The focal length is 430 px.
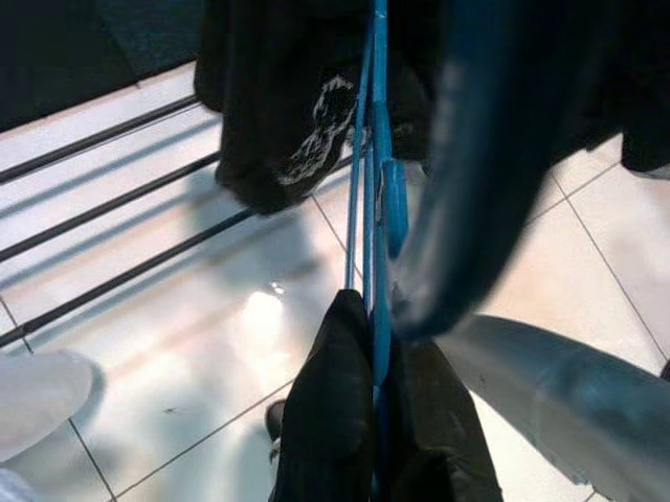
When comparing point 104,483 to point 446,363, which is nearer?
point 446,363

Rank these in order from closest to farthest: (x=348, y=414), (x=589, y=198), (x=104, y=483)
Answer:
(x=348, y=414) < (x=104, y=483) < (x=589, y=198)

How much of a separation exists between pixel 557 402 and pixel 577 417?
0.74 inches

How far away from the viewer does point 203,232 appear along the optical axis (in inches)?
29.79

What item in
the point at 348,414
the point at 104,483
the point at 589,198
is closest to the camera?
the point at 348,414

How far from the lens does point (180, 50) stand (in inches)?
31.73

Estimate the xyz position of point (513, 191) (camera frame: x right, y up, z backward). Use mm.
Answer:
(30, 10, -72)

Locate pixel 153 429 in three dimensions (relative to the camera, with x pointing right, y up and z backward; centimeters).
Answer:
(-31.2, -30.1, -71.3)

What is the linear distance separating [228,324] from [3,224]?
0.402 metres

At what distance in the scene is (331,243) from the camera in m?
0.844

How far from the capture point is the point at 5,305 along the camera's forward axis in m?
0.676

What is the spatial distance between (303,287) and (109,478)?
0.447 metres

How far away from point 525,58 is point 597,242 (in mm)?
1125

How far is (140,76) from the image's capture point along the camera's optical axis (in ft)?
2.570

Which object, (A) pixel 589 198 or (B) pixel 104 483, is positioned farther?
(A) pixel 589 198

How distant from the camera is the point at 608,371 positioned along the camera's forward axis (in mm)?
313

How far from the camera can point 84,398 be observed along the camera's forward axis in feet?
2.254

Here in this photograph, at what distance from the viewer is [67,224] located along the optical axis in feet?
2.066

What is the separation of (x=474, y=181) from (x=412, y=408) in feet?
0.131

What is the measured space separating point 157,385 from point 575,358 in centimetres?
64.6

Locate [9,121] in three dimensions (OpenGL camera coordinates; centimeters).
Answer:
(-55.4, 21.9, -71.3)

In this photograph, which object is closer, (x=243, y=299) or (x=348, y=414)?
(x=348, y=414)

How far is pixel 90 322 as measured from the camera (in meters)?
0.713
